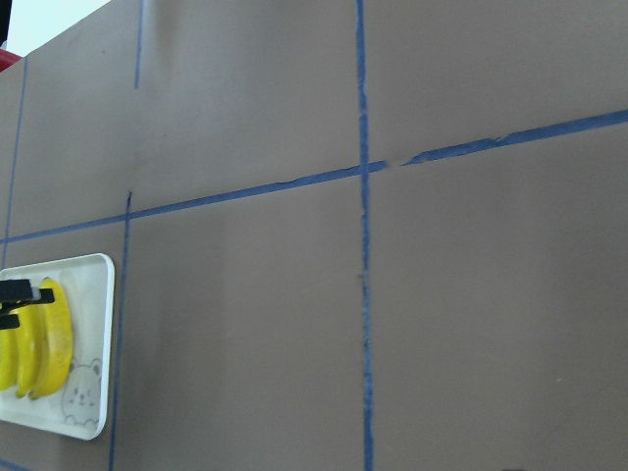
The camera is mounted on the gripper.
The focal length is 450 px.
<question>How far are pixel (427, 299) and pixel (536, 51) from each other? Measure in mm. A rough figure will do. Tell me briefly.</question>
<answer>Straight-line distance, pixel (427, 299) to pixel (536, 51): 229 mm.</answer>
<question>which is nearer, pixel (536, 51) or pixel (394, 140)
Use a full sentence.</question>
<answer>Between pixel (536, 51) and pixel (394, 140), the lens is nearest to pixel (536, 51).</answer>
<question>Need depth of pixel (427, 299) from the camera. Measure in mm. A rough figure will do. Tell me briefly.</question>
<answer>Judging by eye, pixel (427, 299) is 400 mm from the camera.</answer>
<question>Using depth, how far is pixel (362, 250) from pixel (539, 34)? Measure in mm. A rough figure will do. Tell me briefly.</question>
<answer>The distance separating pixel (362, 250) and pixel (539, 34) is roughly 240 mm.</answer>
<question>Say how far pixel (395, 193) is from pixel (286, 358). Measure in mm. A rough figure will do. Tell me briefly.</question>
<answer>Pixel (395, 193) and pixel (286, 358) sit about 201 mm from each other.</answer>
